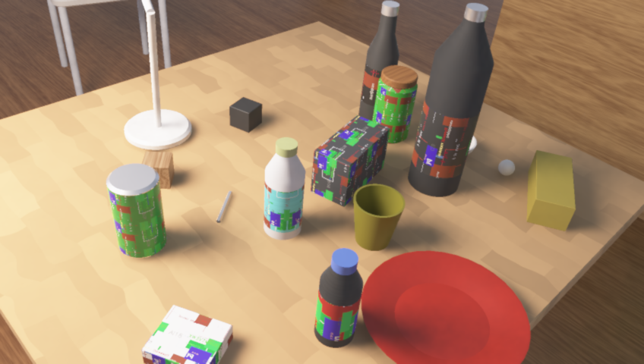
Q1. Which of the bottle @ (452,106) and the point at (247,77) is at the greater distance from the camera?
A1. the point at (247,77)

Q2. Which is at less depth: the cup @ (373,226) or the point at (426,183)?
A2. the cup @ (373,226)

Q3. How much more remote from the camera is the point at (379,84) than the point at (75,279)? (in mm) Roughly is fine.
A3. 262 millimeters

Q4. If I drew a straight line from the point at (374,174) to the cup @ (373,226), how long would it be? (in mm) Roughly is fine.
A4. 192 millimeters

Q5. What's the range from the camera to the point at (417,309)? (in mm) Roughly is fine.
A5. 761 millimeters

Q6. What is the direct line distance between the bottle @ (452,106) and the point at (329,93)? (in mm) Roughly is fine.
A6. 400 millimeters

